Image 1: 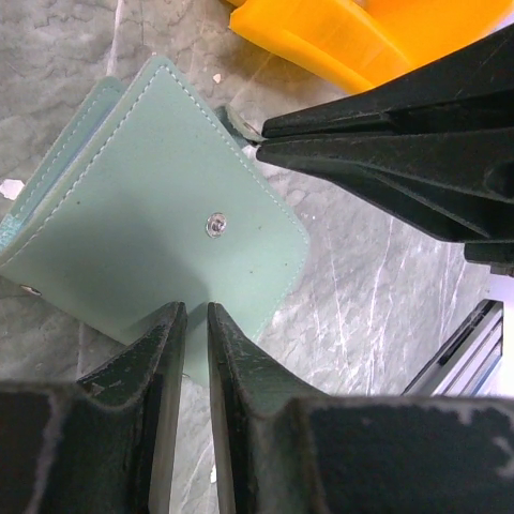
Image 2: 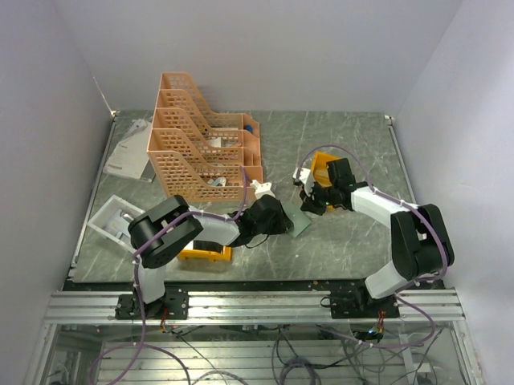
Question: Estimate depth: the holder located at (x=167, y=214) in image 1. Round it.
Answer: 13 centimeters

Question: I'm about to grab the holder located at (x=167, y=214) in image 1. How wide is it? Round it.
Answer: 11 centimeters

